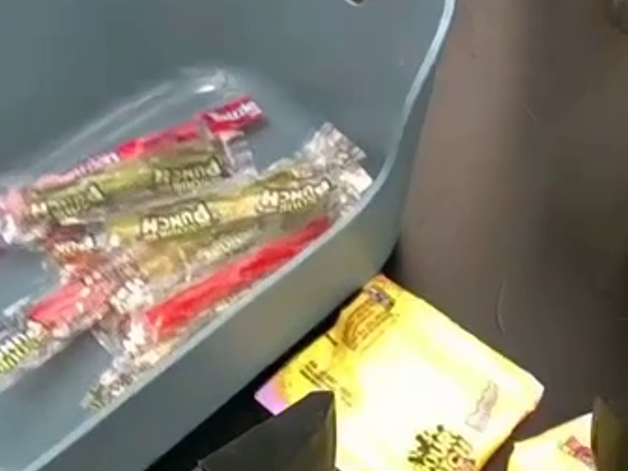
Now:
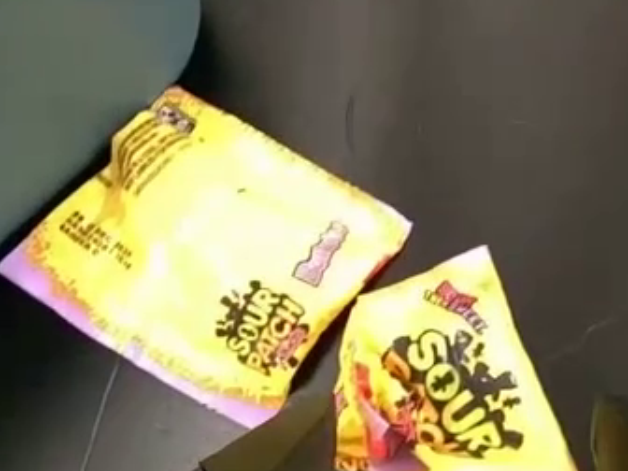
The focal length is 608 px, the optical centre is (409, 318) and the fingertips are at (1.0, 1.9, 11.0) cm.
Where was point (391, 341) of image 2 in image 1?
out of view
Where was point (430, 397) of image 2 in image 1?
out of view
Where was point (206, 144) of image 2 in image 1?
[402, 319]
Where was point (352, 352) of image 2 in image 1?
out of view
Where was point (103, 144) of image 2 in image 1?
[331, 313]
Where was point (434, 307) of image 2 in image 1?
[565, 455]
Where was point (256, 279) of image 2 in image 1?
[441, 423]
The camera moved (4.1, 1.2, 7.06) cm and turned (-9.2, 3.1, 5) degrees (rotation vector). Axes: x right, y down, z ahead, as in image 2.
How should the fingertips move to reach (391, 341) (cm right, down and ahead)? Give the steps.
In image 1: out of view, so can't triangulate
Depth ≈ 14.9 cm
Right of the camera = (x - centre x) × depth / focal length = (391 - 409) × 14.9 / 608 = -0.4 cm
Down from the camera = (y - centre y) × depth / focal length = (341 - 318) × 14.9 / 608 = 0.6 cm
Offset = (right, down, depth) - fingertips = (-0.4, 0.6, 14.9) - (1.0, 1.9, 11.0) = (-1.4, -1.3, 3.9) cm
Between the fingers? no
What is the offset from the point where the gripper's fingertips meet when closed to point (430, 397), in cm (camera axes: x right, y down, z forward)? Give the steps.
In image 1: out of view, so can't triangulate
Depth ≈ 14.4 cm
Right of the camera = (x - centre x) × depth / focal length = (430 - 409) × 14.4 / 608 = 0.5 cm
Down from the camera = (y - centre y) × depth / focal length = (397 - 318) × 14.4 / 608 = 1.9 cm
Offset = (right, down, depth) - fingertips = (0.5, 1.9, 14.4) - (1.0, 1.9, 11.0) = (-0.5, 0.0, 3.4) cm
Between the fingers? no
